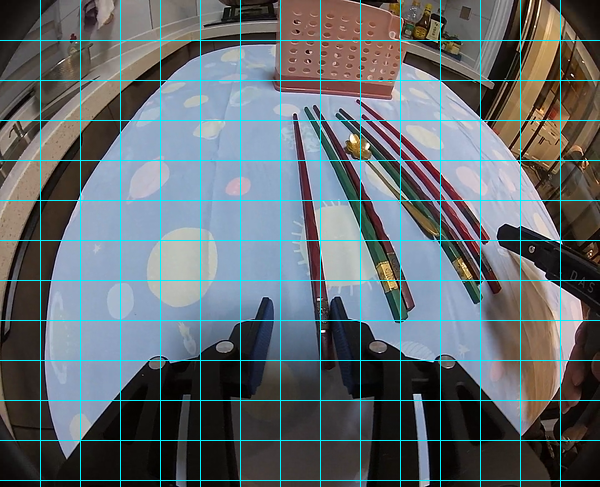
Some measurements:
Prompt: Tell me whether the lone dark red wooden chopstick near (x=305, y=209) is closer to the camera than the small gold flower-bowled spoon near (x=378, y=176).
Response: Yes

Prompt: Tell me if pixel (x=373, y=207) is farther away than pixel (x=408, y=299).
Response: Yes

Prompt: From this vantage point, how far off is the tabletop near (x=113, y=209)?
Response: The camera depth at the tabletop near (x=113, y=209) is 148 mm.

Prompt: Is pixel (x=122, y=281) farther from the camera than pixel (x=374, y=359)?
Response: Yes

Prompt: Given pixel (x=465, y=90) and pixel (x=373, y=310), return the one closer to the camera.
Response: In this photo, of pixel (x=465, y=90) and pixel (x=373, y=310), the one closer to the camera is pixel (x=373, y=310).

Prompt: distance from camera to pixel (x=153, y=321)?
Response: The range from the camera to pixel (x=153, y=321) is 112 mm.

